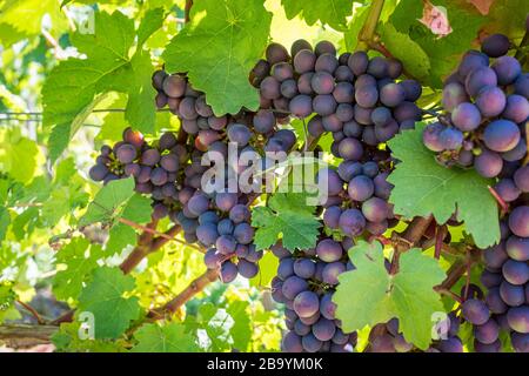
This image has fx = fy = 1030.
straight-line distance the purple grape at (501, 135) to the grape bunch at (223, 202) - 7.3 inches
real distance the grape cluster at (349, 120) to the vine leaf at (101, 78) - 7.1 inches
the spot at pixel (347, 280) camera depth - 21.2 inches
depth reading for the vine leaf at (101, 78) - 26.7 inches
